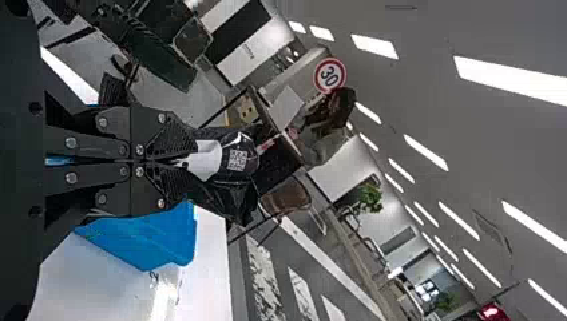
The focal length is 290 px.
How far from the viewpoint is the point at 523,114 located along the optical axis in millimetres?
2658

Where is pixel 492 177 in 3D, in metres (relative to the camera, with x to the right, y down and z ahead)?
(2.622, 0.228, 3.672)

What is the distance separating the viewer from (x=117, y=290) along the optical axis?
0.40m

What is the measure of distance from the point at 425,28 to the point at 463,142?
1.61 meters

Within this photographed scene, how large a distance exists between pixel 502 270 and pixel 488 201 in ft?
6.39

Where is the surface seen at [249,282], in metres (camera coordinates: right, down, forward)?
(-0.315, 1.028, 2.407)

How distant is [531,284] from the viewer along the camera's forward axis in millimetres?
4414

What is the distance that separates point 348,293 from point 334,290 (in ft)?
2.23

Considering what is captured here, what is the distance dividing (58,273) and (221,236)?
0.44m

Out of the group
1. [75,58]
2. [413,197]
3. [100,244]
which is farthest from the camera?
[413,197]

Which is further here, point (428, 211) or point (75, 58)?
point (428, 211)

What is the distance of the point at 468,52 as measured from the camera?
2.75m

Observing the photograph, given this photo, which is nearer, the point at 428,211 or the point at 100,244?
the point at 100,244

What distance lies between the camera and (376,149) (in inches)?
271.12

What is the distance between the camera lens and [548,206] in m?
3.10

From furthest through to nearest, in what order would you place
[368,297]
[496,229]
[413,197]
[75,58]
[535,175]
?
[413,197], [368,297], [496,229], [535,175], [75,58]

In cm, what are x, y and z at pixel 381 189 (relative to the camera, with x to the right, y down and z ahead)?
(228.9, 72.6, 703.1)

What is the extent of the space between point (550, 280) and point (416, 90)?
3.17 m

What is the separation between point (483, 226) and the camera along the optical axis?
15.446 ft

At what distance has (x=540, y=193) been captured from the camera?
10.126ft

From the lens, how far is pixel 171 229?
53.3cm

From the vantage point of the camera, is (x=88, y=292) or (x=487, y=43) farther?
(x=487, y=43)

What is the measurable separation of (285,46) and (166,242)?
6993mm
